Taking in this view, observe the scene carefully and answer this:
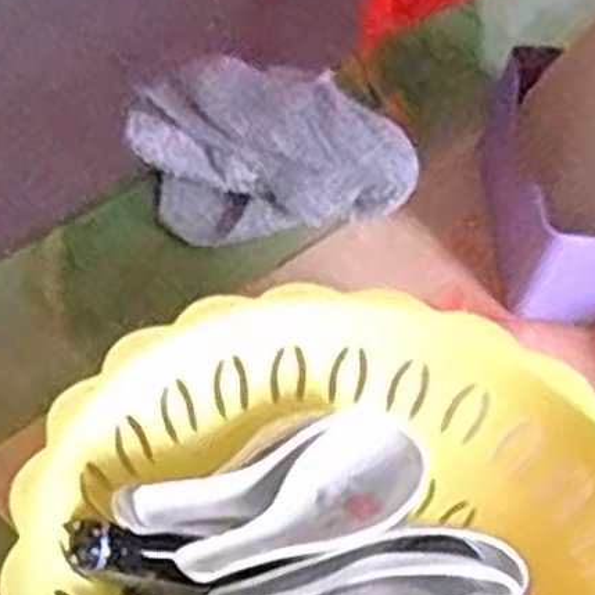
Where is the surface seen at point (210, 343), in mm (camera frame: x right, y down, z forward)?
(-36, 19, 448)

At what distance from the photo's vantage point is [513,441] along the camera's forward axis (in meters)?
0.469

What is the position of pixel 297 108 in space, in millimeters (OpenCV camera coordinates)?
(-1, -92, 553)

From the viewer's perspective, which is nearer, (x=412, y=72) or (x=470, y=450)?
(x=470, y=450)

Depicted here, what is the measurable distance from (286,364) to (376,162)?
0.427 ft

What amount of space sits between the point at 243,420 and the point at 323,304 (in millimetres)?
60

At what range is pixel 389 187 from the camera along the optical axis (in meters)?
0.563

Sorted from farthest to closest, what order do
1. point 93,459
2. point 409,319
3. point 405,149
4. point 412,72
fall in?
1. point 412,72
2. point 405,149
3. point 409,319
4. point 93,459

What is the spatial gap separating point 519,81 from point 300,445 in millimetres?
285

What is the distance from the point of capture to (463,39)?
0.721m

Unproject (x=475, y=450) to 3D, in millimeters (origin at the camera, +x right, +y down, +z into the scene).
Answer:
(76, 65, 475)

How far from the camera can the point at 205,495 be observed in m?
0.404

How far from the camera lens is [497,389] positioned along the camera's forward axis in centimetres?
46.9

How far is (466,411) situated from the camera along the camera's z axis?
1.553ft

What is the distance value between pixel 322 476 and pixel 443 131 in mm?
307

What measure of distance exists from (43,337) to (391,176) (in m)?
0.188

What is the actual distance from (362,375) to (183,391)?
0.262 ft

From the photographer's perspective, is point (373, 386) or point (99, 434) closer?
point (99, 434)

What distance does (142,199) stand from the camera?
0.583 metres

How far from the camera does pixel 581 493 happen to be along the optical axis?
0.450 meters

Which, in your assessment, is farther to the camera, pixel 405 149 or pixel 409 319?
pixel 405 149

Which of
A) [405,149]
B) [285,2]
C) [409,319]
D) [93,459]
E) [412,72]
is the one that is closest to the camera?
[93,459]

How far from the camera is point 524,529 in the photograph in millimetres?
463
